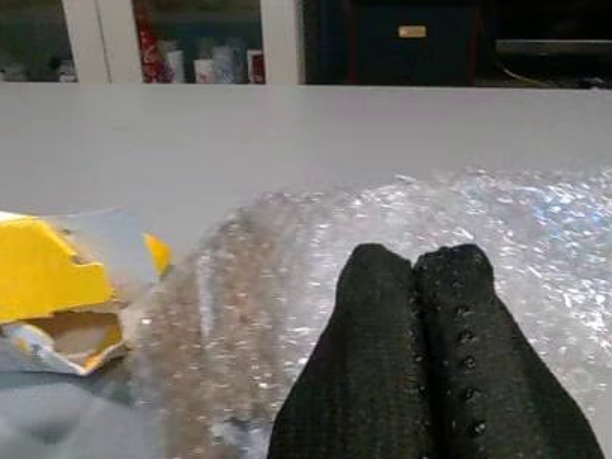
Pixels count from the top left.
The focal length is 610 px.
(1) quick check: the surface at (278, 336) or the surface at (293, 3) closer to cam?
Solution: The surface at (278, 336) is closest.
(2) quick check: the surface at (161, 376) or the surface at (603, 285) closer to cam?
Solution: The surface at (603, 285) is closest.
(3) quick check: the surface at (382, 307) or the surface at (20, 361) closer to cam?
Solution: The surface at (382, 307) is closest.
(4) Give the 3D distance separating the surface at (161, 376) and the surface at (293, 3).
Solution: Roughly 99.4 cm in a straight line.
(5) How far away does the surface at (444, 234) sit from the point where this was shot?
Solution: 15.7 cm from the camera.
